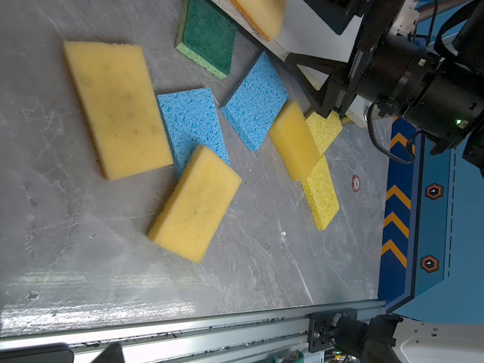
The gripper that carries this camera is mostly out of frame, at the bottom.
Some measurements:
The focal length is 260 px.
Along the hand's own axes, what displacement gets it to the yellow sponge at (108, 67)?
left by 12.3 cm, then up by 8.9 cm, then forward by 21.1 cm
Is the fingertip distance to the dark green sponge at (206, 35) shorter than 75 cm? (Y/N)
Y
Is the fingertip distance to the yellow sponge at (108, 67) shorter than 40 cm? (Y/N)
Y
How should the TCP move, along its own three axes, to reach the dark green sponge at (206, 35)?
left by 4.2 cm, then up by 12.2 cm, then forward by 30.8 cm
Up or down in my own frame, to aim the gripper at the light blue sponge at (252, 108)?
up
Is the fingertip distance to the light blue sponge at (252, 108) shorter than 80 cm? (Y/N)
Y
